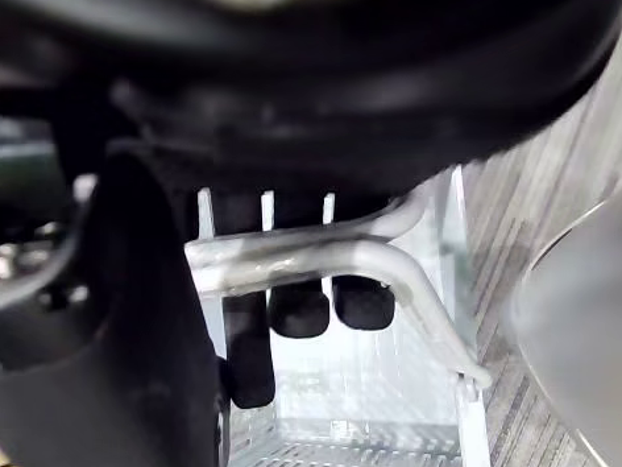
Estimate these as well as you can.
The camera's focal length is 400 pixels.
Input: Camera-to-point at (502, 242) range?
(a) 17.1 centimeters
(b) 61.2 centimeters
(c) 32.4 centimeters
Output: (b) 61.2 centimeters
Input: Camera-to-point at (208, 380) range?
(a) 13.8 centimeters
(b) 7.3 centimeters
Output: (b) 7.3 centimeters
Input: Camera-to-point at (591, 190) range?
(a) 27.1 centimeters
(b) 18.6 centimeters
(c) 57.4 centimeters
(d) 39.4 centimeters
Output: (c) 57.4 centimeters
